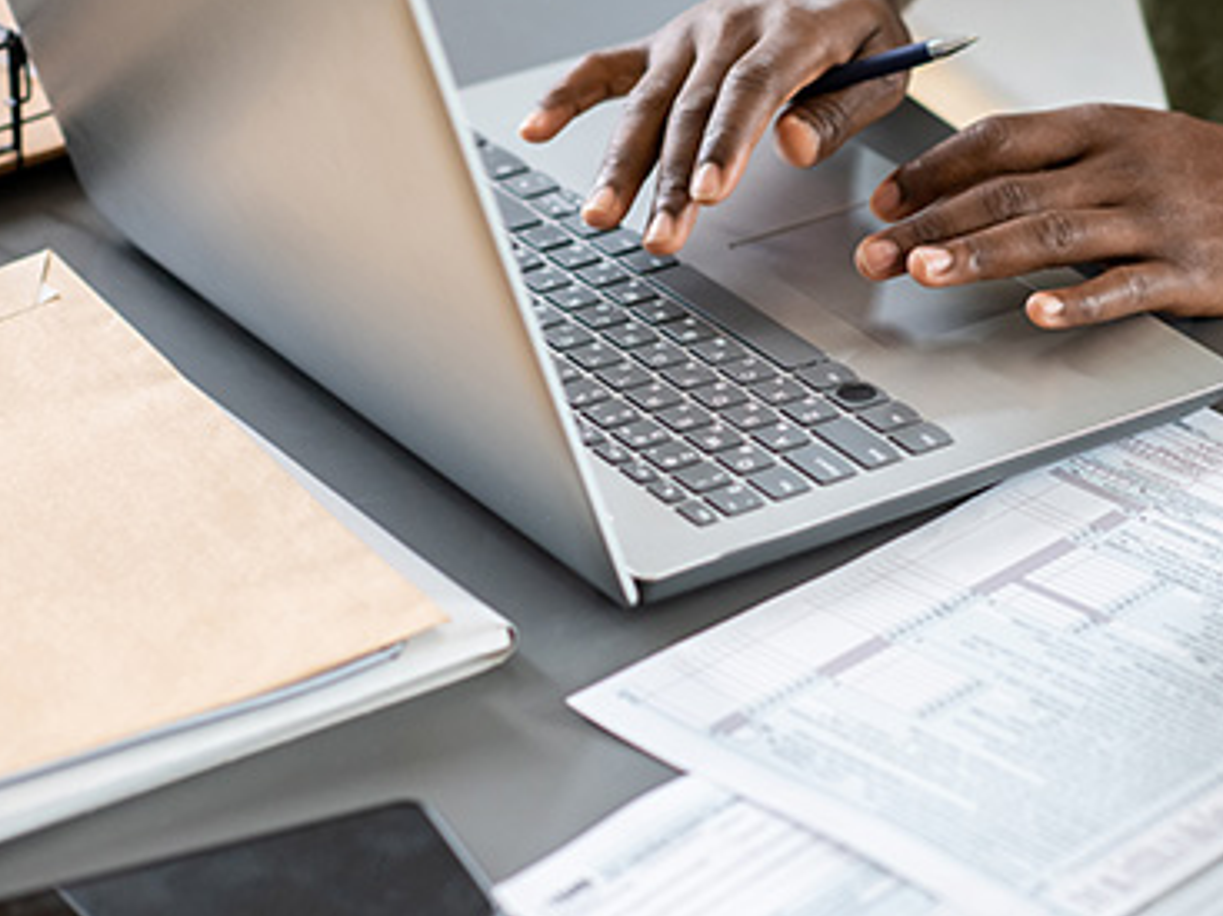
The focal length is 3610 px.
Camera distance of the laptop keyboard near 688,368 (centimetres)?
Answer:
122 centimetres
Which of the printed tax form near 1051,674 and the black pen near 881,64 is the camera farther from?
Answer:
the black pen
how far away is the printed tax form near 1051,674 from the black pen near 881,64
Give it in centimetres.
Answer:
32 centimetres
